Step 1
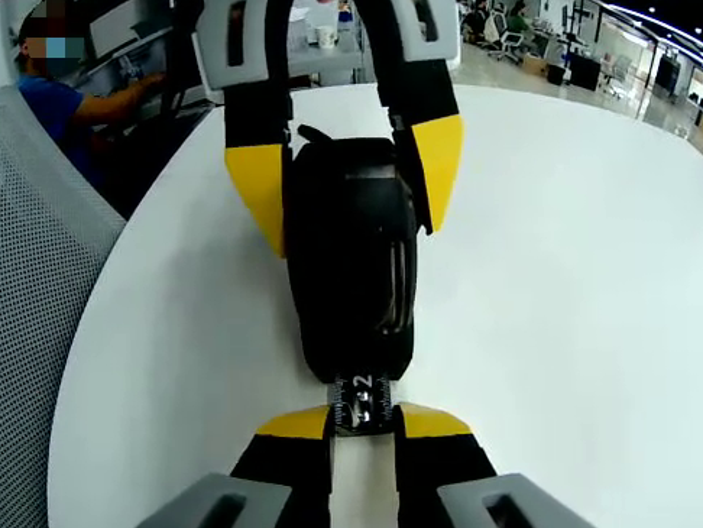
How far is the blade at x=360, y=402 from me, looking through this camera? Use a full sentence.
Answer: The distance from the camera to the blade at x=360, y=402 comes out to 4.4 inches.
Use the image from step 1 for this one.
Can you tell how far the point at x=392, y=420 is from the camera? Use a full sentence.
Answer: The distance from the camera to the point at x=392, y=420 is 4.2 inches.
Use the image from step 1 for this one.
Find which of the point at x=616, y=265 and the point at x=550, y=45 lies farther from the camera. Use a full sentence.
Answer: Seen from the camera, of the point at x=616, y=265 and the point at x=550, y=45 the further one is the point at x=550, y=45.
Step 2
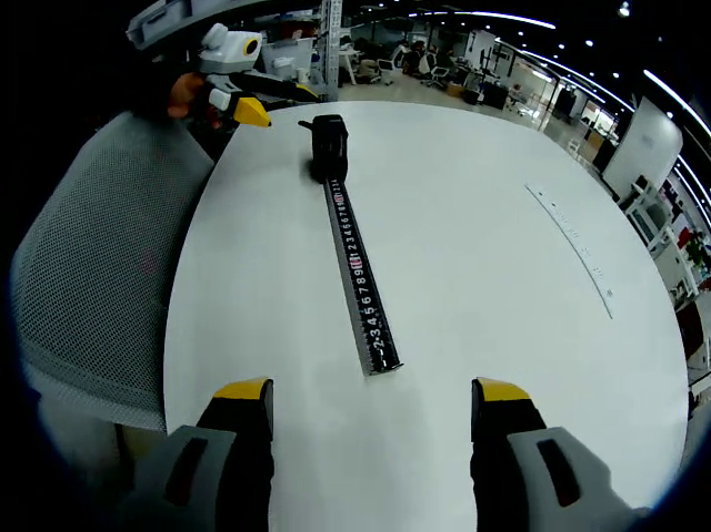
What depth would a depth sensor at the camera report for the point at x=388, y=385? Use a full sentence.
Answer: Measured from the camera, the point at x=388, y=385 is 6.9 inches away.
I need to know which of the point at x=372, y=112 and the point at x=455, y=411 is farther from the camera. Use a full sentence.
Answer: When the point at x=372, y=112 and the point at x=455, y=411 are compared by camera distance, the farther is the point at x=372, y=112.
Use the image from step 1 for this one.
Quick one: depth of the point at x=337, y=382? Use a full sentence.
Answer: Measured from the camera, the point at x=337, y=382 is 4.6 inches away.
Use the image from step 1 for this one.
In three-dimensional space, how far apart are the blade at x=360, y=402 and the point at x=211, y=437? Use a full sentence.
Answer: The vector from the blade at x=360, y=402 to the point at x=211, y=437 has a length of 2.9 inches.
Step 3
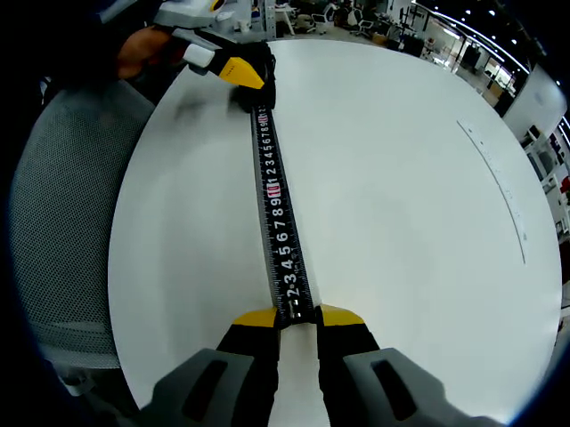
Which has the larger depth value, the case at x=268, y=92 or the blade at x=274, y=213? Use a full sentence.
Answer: When the case at x=268, y=92 and the blade at x=274, y=213 are compared by camera distance, the farther is the case.
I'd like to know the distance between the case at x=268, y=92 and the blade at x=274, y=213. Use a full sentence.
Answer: The direct distance between the case at x=268, y=92 and the blade at x=274, y=213 works out to 6.1 inches.
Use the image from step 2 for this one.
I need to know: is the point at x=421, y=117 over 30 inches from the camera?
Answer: No.
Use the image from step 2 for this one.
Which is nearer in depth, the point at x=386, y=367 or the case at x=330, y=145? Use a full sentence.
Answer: For the point at x=386, y=367 versus the case at x=330, y=145, closer to the camera is the point at x=386, y=367.
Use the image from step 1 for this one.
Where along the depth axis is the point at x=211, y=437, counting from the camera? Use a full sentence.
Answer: The depth of the point at x=211, y=437 is 4.6 inches.
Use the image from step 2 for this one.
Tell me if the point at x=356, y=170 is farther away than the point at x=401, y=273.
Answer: Yes.
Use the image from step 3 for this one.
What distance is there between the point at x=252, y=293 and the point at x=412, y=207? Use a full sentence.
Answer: Measured point to point, the point at x=252, y=293 and the point at x=412, y=207 are 6.4 inches apart.
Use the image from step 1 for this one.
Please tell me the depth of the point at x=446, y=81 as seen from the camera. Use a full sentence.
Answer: The estimated depth of the point at x=446, y=81 from the camera is 3.7 inches.
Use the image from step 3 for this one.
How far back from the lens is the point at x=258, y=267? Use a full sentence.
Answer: The distance from the camera to the point at x=258, y=267 comes out to 5.5 inches.
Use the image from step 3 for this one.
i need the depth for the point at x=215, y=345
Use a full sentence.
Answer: The point at x=215, y=345 has a depth from the camera of 4.5 inches.
